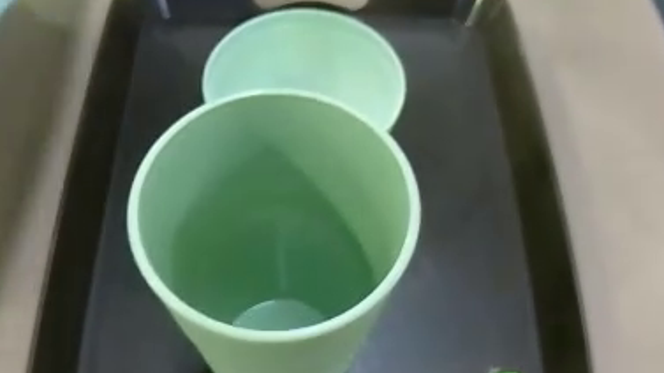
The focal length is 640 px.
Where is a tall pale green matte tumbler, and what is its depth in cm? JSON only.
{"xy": [273, 208], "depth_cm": 26.3}
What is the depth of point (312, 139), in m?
0.224
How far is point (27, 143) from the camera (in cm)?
41.1
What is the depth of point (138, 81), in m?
0.429
